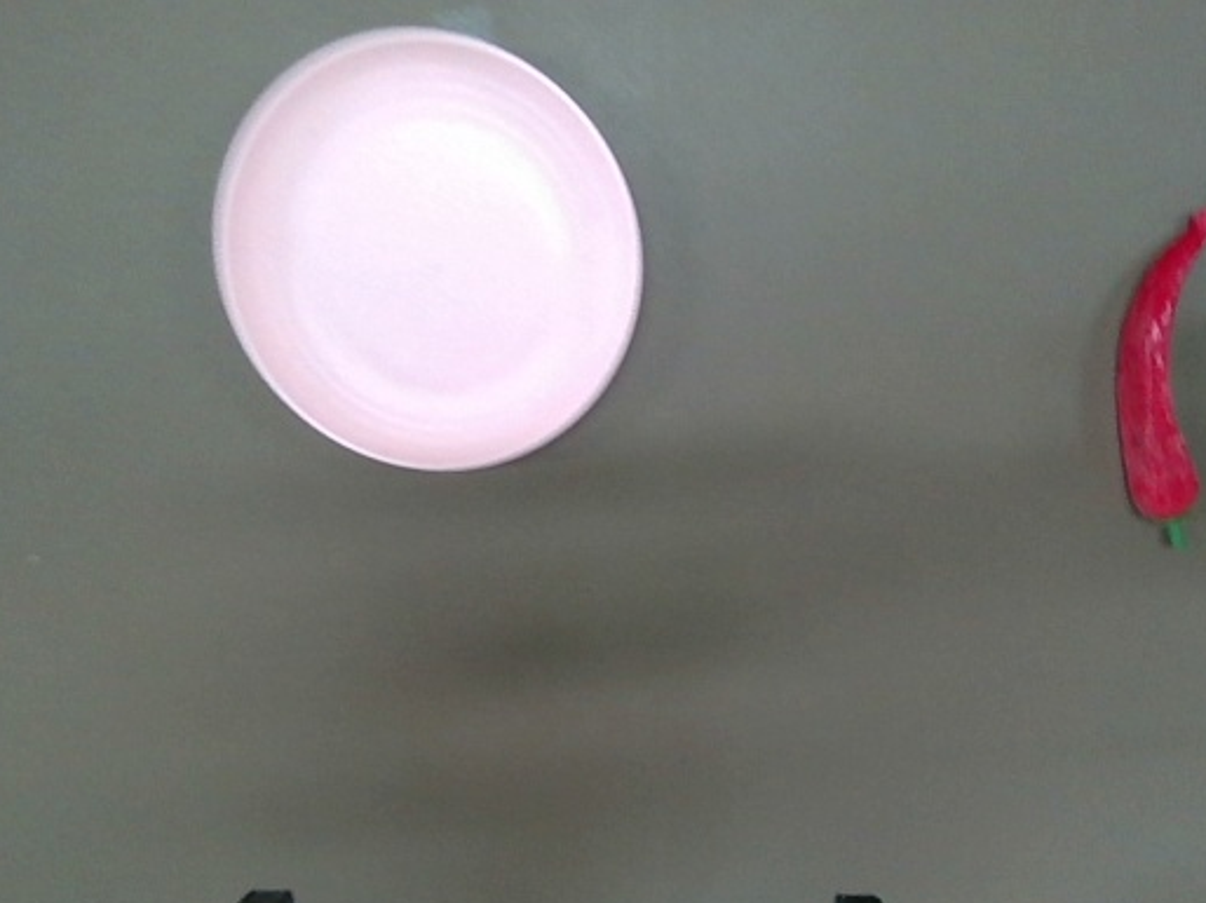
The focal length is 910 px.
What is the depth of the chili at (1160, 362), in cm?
47.6
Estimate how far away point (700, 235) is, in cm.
45.5
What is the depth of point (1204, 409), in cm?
49.8
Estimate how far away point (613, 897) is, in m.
0.578
